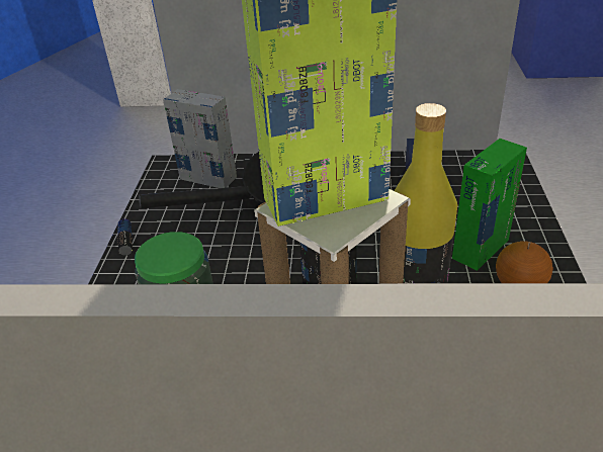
Which one is more distant from the lens: the point at 266,155 or the battery near 124,237? battery near 124,237
Which one is more distant from the lens: the point at 190,167 or the point at 469,220? point at 190,167
Which one is more distant from the lens: the point at 304,148 or the point at 219,270? point at 219,270
Which one is more distant from the lens: the point at 230,183 or the point at 590,319? point at 230,183
The box near 200,138: less than 60 centimeters from camera? Answer yes or no. no
